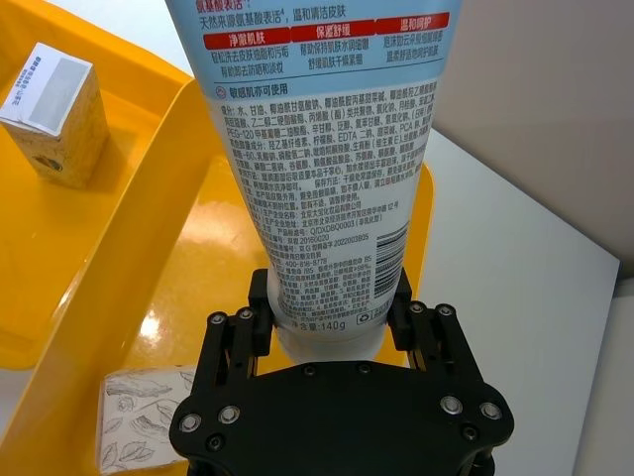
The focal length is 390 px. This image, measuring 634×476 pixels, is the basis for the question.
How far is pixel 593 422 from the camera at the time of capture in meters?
0.414

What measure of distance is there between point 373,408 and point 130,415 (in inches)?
8.19

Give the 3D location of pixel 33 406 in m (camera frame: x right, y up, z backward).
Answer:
(-0.146, -0.086, -0.196)

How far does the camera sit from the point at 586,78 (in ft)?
1.089

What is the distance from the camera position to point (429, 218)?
10.98 inches

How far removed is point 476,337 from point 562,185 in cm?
21.3

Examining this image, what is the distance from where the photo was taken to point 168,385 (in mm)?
262

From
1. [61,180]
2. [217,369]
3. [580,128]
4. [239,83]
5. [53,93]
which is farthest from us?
[580,128]

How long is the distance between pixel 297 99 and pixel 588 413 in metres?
0.497

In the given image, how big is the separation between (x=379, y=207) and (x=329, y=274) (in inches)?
1.18

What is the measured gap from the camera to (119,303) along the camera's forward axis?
0.886ft

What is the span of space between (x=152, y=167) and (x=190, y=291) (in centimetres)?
11.7

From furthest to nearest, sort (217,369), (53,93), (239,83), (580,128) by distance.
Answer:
(580,128), (53,93), (217,369), (239,83)

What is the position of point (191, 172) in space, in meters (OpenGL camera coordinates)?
(-0.107, 0.055, -0.328)

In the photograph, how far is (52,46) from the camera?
0.311m

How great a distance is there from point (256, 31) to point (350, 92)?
0.023 m

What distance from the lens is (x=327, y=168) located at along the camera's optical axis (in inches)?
3.84

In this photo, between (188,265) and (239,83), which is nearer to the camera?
(239,83)

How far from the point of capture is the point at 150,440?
0.249 metres

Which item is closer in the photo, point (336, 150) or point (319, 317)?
point (336, 150)

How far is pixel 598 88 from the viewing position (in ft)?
1.098

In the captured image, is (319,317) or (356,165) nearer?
(356,165)

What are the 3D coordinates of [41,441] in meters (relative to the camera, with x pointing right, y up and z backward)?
(-0.156, -0.115, -0.216)
